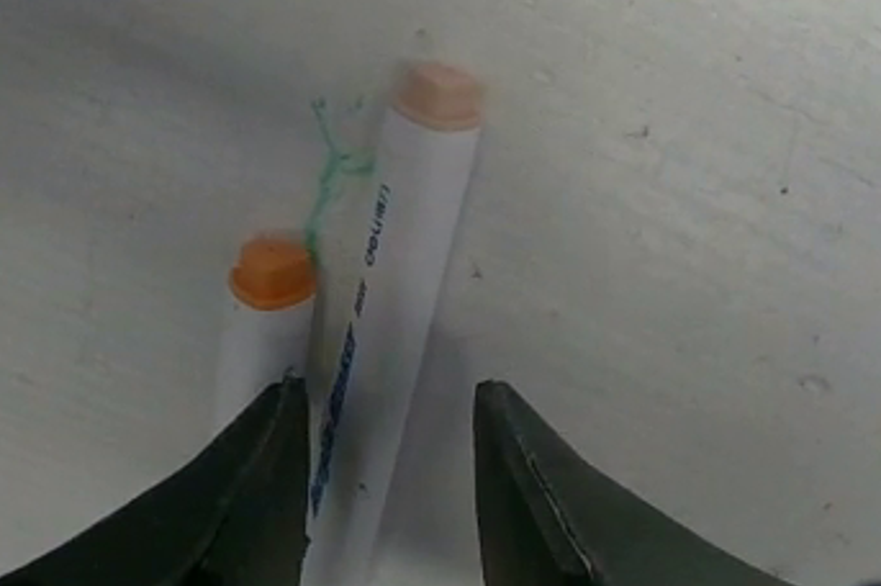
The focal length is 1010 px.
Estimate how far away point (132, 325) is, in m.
0.16
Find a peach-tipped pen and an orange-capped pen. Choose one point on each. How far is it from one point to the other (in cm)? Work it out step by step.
Peach-tipped pen: pixel (383, 291), depth ≈ 15.3 cm
Orange-capped pen: pixel (268, 319), depth ≈ 15.4 cm
Gap across the image ≈ 1.8 cm
Depth gap = 15.4 − 15.3 = 0.1 cm
Straight-line distance = √(gap across the image² + depth gap²) = √(1.8² + 0.1²) = 1.8 cm
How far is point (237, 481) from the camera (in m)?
0.10
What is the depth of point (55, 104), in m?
0.15
